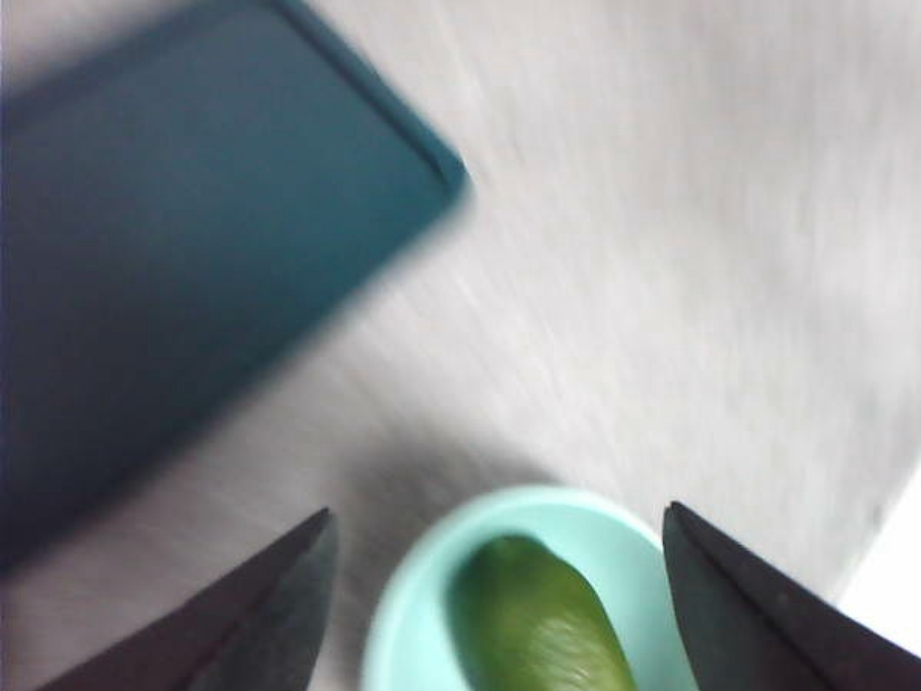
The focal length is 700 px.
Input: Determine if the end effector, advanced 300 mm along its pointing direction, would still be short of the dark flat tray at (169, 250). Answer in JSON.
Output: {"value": false}
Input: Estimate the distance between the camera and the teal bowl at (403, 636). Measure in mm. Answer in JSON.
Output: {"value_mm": 256}
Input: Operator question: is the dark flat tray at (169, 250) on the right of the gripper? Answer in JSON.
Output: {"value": false}
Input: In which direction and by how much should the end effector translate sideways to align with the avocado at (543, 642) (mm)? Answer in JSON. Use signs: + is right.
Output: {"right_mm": 12}
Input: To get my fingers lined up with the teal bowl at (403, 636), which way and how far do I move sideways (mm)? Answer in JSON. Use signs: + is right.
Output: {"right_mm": -38}
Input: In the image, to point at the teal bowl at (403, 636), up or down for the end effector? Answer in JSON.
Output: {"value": "down"}
